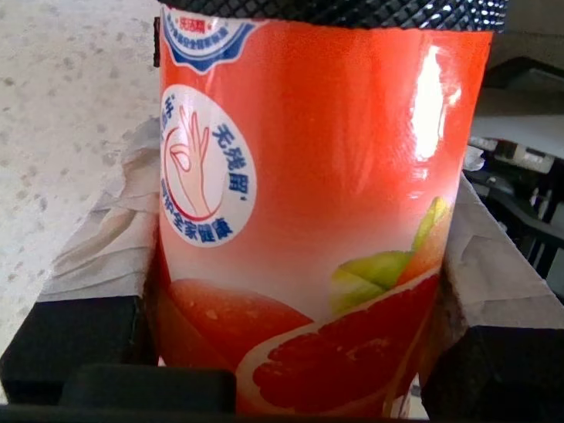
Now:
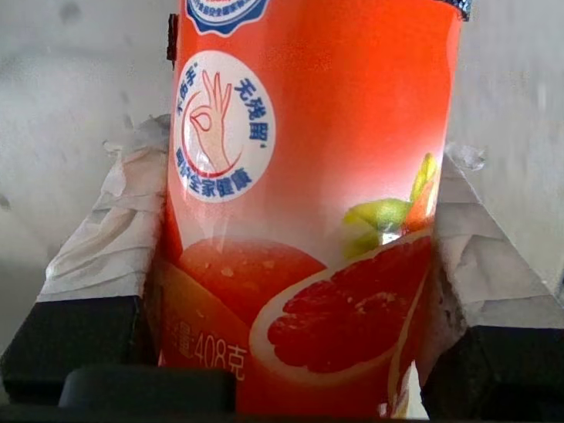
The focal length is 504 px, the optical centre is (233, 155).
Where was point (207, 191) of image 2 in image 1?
moved
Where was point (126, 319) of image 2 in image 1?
on the gripper
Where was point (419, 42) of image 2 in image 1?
moved
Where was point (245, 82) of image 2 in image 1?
moved
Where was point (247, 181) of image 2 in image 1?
moved
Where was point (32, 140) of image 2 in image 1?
out of view
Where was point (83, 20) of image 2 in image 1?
out of view
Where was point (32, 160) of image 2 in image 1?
out of view
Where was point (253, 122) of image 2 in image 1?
moved
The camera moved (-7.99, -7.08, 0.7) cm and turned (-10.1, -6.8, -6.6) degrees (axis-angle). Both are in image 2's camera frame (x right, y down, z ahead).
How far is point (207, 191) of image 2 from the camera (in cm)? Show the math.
Same point in image 1: it moved, so can't triangulate
Estimated depth ≈ 9.2 cm
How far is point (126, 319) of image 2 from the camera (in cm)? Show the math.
Same point in image 1: it moves with the camera, so can't triangulate
Estimated depth ≈ 8.0 cm
